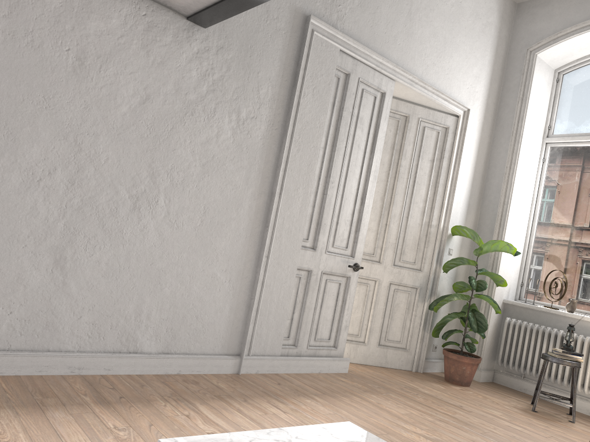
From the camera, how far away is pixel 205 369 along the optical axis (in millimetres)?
3815

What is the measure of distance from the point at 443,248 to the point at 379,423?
8.46 feet

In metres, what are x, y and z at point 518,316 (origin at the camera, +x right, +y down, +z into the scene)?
(2.50, 1.02, 5.70)

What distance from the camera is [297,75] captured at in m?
4.12

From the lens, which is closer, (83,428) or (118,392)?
(83,428)

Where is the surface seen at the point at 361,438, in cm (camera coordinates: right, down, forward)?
(25, 80, 192)

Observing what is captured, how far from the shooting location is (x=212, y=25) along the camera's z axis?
3639 mm

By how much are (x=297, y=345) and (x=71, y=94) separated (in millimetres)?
2646

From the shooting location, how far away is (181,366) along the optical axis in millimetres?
3687

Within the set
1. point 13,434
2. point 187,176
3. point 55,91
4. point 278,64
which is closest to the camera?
point 13,434

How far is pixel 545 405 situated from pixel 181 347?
145 inches

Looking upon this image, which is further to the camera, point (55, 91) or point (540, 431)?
point (540, 431)

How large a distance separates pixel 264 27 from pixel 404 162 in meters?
2.21

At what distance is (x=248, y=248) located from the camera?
13.1ft

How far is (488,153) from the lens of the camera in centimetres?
601

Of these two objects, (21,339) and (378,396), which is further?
(378,396)

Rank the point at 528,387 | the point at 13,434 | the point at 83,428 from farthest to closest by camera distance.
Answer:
the point at 528,387, the point at 83,428, the point at 13,434

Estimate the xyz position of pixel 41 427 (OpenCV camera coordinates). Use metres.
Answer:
(-1.18, 0.95, 2.38)

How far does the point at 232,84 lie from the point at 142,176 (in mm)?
978

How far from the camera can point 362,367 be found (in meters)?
5.16

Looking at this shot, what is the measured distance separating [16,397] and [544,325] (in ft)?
16.4

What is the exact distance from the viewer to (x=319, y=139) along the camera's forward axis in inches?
171

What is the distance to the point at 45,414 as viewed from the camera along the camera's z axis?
2.54m
